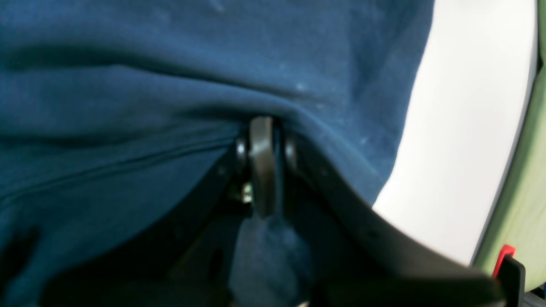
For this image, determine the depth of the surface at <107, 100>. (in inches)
3.4in.

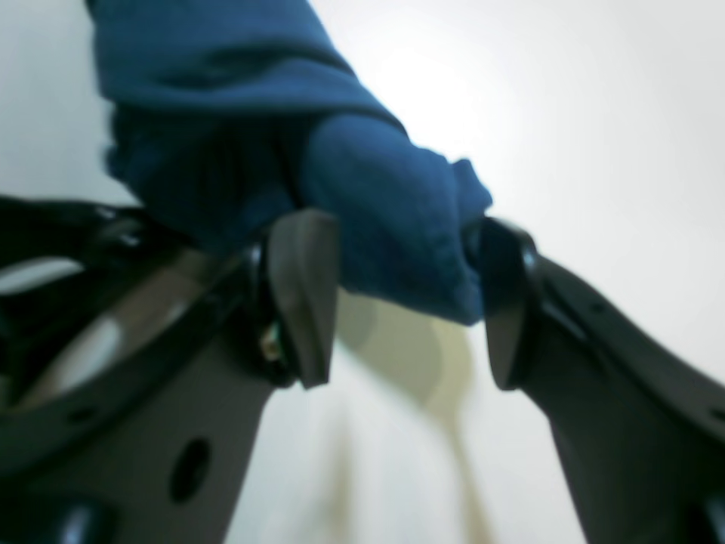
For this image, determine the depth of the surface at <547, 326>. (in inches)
3.1in.

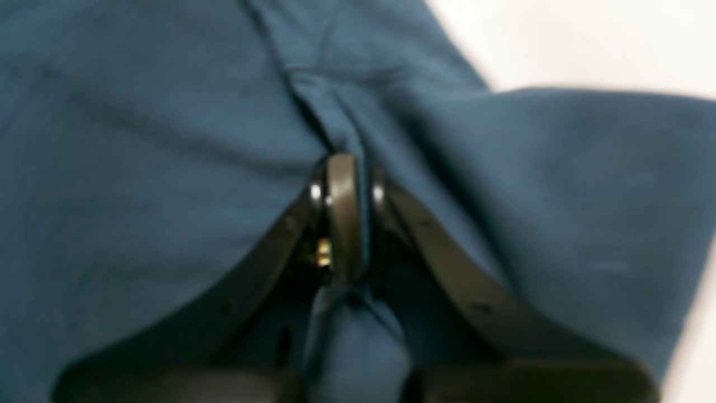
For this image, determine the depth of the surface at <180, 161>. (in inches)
5.2in.

